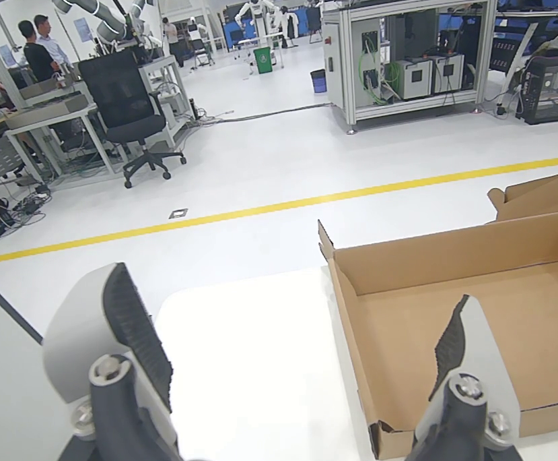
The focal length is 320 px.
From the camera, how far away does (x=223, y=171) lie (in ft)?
9.60

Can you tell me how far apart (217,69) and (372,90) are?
4.32 meters

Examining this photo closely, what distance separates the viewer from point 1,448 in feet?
1.26

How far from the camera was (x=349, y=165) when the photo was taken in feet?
8.36

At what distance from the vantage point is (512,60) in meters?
2.79

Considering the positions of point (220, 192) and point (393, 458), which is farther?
point (220, 192)

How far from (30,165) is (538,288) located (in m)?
4.47

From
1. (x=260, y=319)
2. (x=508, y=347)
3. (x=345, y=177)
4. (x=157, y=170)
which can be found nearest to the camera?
(x=508, y=347)

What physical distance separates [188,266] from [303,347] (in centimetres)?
159.3

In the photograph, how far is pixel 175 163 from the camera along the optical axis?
11.089 feet

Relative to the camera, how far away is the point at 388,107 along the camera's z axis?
9.969 feet

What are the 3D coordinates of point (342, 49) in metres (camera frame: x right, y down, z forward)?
(0.521, -1.478, 2.828)

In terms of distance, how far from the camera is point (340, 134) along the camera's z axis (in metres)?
3.10

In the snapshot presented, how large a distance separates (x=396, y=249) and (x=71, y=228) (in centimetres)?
288.6

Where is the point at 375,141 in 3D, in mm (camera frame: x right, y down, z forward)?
(816, -750, 2826)

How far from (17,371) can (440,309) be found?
63.3 centimetres

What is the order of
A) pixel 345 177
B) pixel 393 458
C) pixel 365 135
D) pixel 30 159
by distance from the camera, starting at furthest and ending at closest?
pixel 30 159 > pixel 365 135 > pixel 345 177 > pixel 393 458

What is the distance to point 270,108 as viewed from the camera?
423.4cm

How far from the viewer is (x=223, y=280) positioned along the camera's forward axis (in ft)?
5.51

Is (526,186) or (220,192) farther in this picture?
(220,192)

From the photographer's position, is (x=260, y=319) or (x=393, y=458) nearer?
(x=393, y=458)

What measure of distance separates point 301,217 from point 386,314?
5.501 feet

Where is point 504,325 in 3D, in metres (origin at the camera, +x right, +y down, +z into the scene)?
(0.250, 0.102, 0.331)
